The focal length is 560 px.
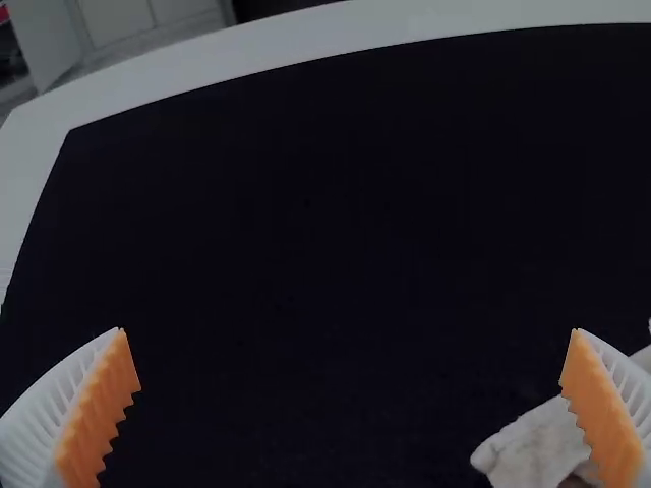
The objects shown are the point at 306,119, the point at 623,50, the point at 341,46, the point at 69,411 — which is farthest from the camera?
the point at 341,46

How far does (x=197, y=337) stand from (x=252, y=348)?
43 mm

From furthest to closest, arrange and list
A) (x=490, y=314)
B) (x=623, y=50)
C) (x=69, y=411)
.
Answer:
(x=623, y=50) → (x=490, y=314) → (x=69, y=411)

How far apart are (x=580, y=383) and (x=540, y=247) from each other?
10.80 inches

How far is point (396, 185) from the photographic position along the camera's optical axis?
0.446 meters

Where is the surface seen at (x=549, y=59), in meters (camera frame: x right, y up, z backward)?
(0.227, 0.227, -0.582)

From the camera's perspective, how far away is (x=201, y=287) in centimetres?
39.6

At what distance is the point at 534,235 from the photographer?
0.386m

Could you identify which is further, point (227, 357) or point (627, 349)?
point (227, 357)

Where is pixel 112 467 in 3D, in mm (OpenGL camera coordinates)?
(-151, -133, -295)

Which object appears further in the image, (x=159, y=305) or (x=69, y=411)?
(x=159, y=305)

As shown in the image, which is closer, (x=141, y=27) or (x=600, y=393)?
(x=600, y=393)

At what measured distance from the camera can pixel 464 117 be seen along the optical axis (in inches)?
19.97

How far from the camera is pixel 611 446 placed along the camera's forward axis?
96 millimetres

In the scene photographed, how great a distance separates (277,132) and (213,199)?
0.106 m

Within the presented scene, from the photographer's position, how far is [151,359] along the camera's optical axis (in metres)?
0.353

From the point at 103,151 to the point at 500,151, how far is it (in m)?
0.428

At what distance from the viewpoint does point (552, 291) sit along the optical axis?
34.9cm

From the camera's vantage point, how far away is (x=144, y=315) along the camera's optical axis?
38.4 cm

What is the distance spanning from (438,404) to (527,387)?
2.07 inches

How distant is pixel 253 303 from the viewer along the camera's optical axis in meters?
0.378

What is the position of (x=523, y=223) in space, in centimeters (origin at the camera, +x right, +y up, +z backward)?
(12.4, 2.3, -39.7)

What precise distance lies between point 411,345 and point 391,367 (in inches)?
0.79
